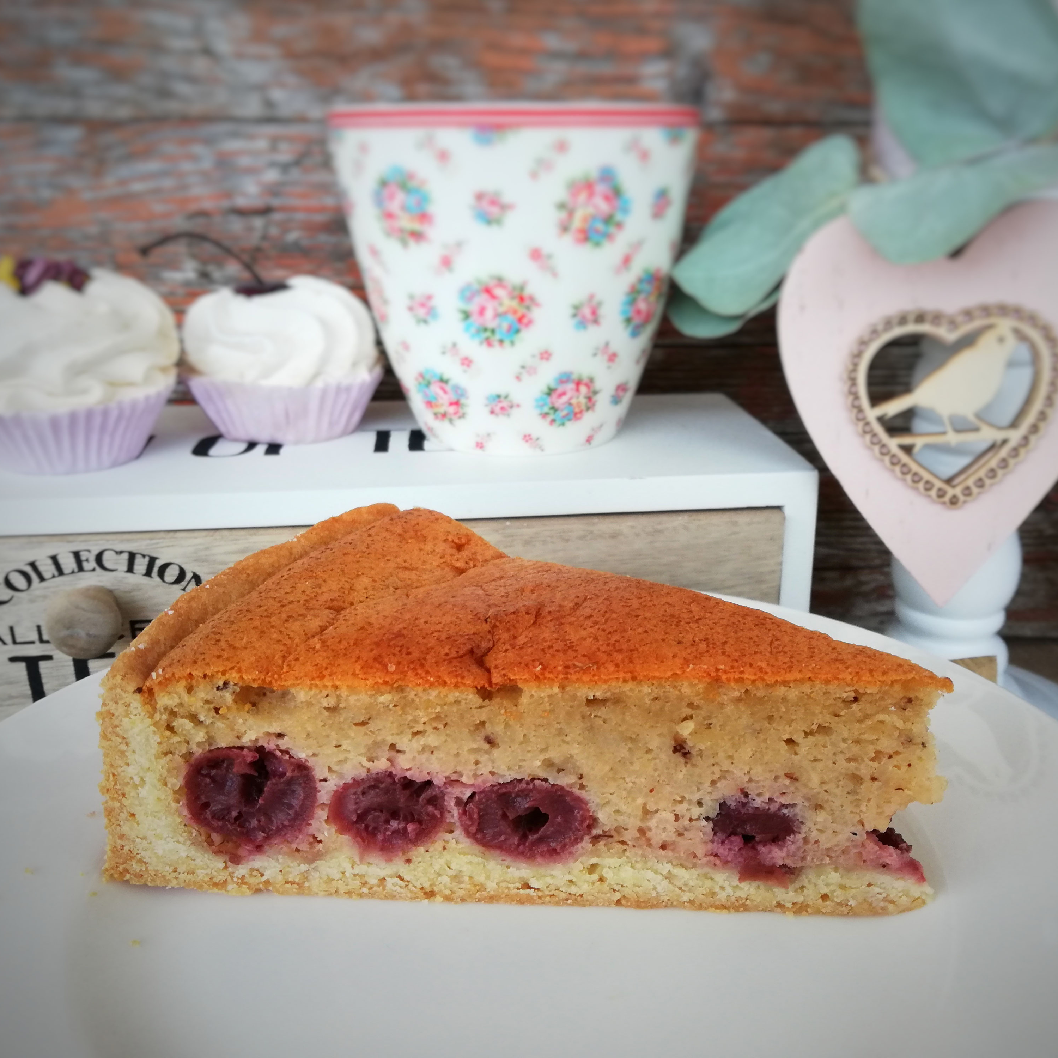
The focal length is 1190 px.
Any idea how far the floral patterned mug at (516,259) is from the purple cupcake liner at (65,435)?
5.3 inches
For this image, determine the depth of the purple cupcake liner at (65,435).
12.8 inches
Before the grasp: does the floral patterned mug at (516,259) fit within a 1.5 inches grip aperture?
No
